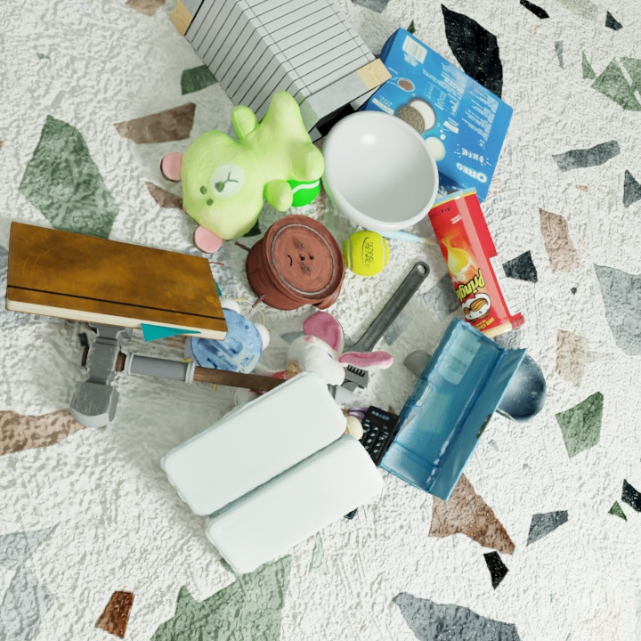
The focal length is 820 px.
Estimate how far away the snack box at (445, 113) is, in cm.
127.9
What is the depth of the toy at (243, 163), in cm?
104.5
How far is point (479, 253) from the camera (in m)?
1.165
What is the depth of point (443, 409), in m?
1.035
